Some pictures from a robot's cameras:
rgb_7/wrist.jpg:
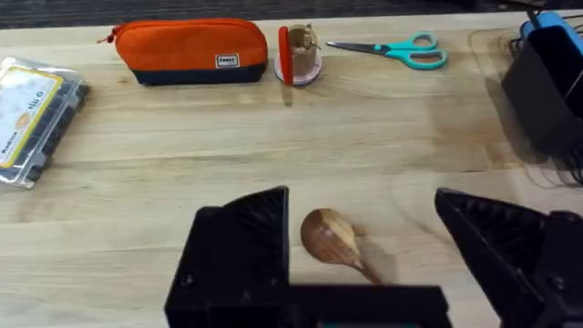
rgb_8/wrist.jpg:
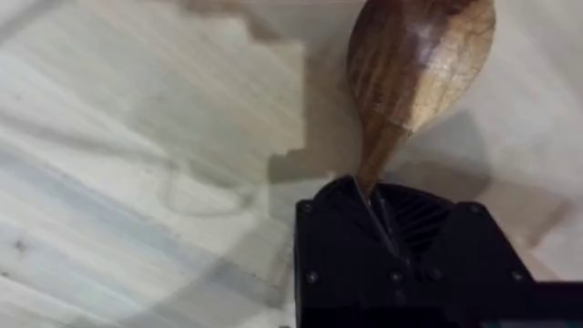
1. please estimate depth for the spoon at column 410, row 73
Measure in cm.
17.3 cm
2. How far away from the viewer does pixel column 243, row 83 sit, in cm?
18.8 cm
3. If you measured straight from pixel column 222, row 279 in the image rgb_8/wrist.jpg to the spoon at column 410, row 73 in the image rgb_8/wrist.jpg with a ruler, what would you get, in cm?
18.5 cm
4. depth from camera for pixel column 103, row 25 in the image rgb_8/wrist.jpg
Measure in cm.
16.9 cm
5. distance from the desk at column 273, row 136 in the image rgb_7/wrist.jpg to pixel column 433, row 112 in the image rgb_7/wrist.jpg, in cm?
26.8 cm
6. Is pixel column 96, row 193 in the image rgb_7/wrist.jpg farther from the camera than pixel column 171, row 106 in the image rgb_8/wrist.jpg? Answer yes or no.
Yes
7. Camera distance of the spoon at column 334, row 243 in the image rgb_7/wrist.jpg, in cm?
46.3 cm
